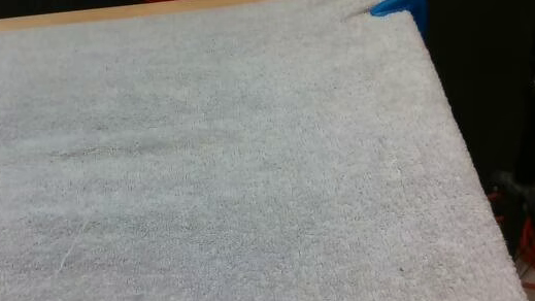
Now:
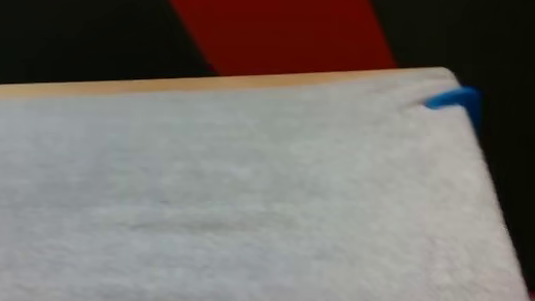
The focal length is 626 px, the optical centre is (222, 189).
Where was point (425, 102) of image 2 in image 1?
[370, 10]
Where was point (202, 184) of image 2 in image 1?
[139, 107]
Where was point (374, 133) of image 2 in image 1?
[318, 44]
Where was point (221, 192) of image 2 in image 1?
[159, 114]
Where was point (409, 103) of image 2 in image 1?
[354, 12]
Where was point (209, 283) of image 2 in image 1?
[149, 203]
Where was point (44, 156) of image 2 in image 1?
out of view
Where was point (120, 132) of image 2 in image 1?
[48, 65]
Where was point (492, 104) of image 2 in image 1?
[441, 29]
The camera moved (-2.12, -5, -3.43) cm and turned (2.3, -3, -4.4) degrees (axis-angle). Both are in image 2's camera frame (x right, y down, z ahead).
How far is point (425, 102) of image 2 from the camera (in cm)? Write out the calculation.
In image 1: (370, 10)
Lens distortion: small
With the camera's turn undone = (370, 10) rotated by (-2.3, 3, 4.4) degrees = (416, 48)
Disparity in y = 48 − 102 = -54 px
Pixels from centre = 48 − 189 = -141 px
Depth = (focal length × move down − pixels from centre × move ahead) / disparity = (626 × (-5) − (-141) × (-3.43)) / (-54) = (-3130 − 483.63) / (-54) = -3613.63 / (-54) = 66.9 cm
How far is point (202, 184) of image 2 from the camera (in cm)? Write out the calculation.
In image 1: (139, 107)
Lens distortion: small
With the camera's turn undone = (139, 107) rotated by (-2.3, 3, 4.4) degrees = (178, 128)
Disparity in y = 128 − 184 = -56 px
Pixels from centre = 128 − 189 = -61 px
Depth = (focal length × move down − pixels from centre × move ahead) / disparity = (626 × (-5) − (-61) × (-3.43)) / (-56) = (-3130 − 209.23) / (-56) = -3339.23 / (-56) = 59.6 cm
